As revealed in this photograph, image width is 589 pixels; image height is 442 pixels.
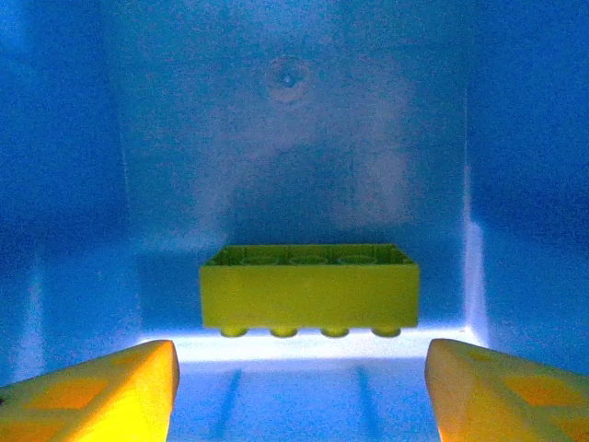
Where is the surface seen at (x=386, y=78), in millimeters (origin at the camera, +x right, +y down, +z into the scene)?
(31, -50, 123)

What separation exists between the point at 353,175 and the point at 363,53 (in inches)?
1.62

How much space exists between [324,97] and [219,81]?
0.122ft

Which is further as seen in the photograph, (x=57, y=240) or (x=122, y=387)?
(x=57, y=240)

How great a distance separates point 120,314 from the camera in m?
0.13

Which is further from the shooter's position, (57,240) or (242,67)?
(242,67)

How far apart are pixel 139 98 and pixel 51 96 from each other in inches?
1.20

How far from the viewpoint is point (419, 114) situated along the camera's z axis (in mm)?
124

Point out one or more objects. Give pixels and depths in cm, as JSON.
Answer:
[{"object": "green brick", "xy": [309, 288], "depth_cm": 10.5}]

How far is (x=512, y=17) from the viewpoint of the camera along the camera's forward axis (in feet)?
0.35

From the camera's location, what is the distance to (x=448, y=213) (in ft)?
0.42

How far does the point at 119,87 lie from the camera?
5.00 inches

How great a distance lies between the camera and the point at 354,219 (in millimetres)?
131

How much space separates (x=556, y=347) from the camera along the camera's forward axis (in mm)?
95

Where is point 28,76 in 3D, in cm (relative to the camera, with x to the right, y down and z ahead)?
(-7.1, -3.9, 9.5)

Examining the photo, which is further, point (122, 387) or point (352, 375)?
point (352, 375)

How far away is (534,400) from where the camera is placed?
0.234 ft

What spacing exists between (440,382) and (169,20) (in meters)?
0.14
